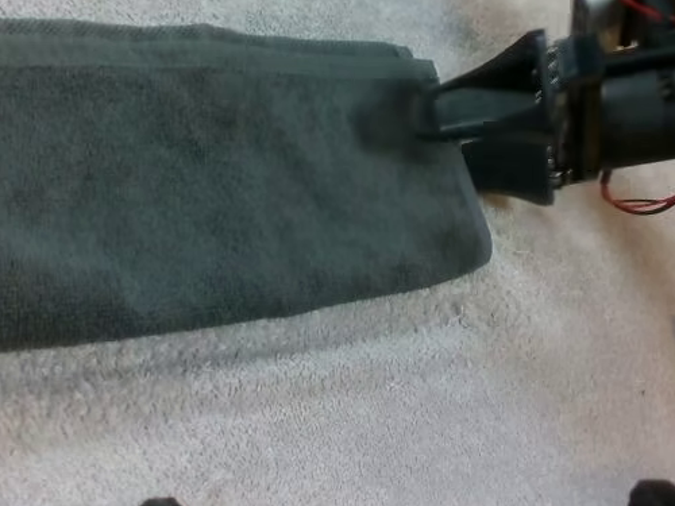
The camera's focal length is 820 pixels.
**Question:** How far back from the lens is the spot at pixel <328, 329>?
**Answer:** ~336 mm

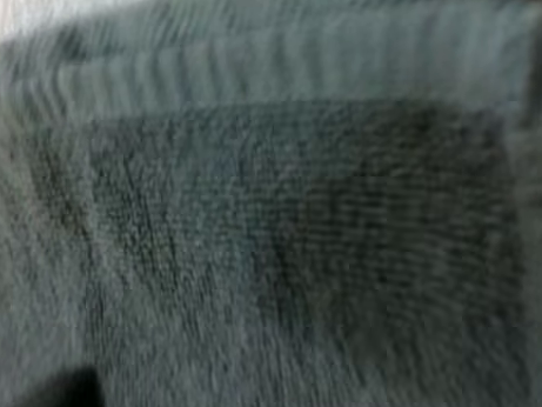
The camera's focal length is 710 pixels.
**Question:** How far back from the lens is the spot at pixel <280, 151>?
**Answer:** ~126 mm

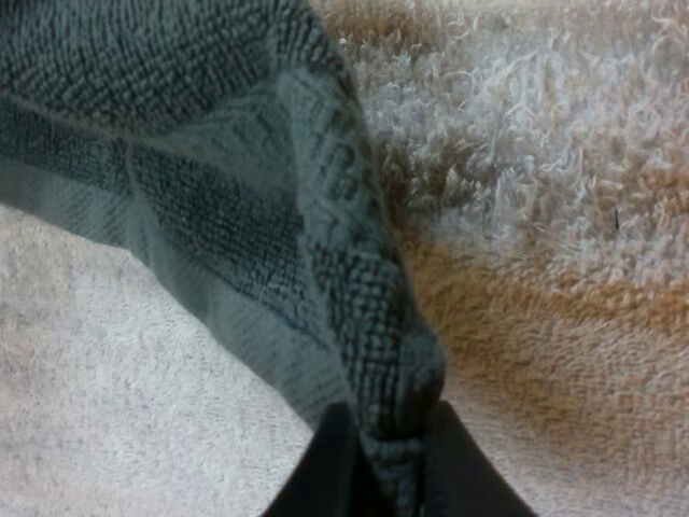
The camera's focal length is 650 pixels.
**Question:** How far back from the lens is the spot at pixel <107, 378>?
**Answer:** ~237 mm

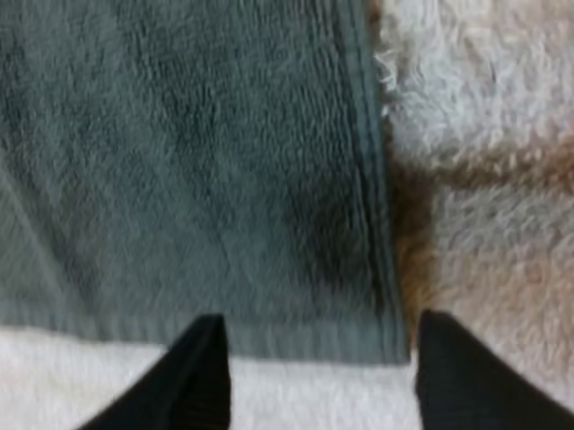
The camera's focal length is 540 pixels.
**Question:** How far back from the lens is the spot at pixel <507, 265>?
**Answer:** ~140 mm

